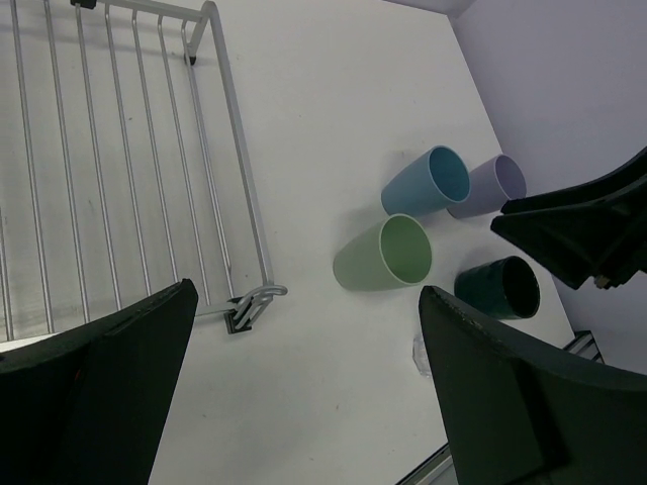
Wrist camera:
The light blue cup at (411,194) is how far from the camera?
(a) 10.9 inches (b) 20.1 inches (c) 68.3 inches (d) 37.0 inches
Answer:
b
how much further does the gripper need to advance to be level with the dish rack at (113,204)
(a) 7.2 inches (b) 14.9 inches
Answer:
a
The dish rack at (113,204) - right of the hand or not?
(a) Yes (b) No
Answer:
b
